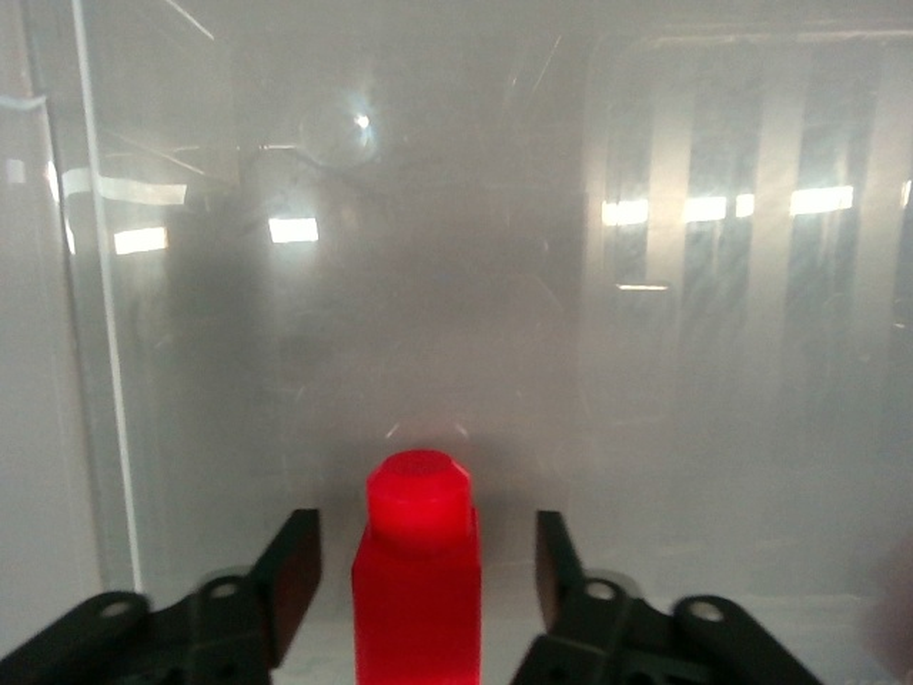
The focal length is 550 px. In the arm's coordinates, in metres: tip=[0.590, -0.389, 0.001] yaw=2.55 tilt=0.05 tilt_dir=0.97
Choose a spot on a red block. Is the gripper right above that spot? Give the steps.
Red block: pixel (417, 570)
Going straight down, the gripper lands at: (426, 557)
Error right in the image ≈ 0.000 m
Error up in the image ≈ 0.016 m, after correcting for the viewing angle (in raw pixels, the point is below the landing spot)
Image right, in the arm's axes = (cos(yaw), sin(yaw)) = (cos(2.55), sin(2.55)) = (-0.830, 0.558)
Image up, in the arm's axes = (-sin(yaw), cos(yaw)) = (-0.558, -0.830)
Move = error right × image right + error up × image up = 0.000 × (-0.830, 0.558) + 0.016 × (-0.558, -0.830) = (-0.009, -0.013) m
New position = tip + move = (0.590, -0.389) + (-0.009, -0.013) = (0.581, -0.402) m
Distance to move = √((-0.009)² + (-0.013)²) = 0.016 m
Lined up (within 0.02 m)? 0.016 < 0.02, so yes
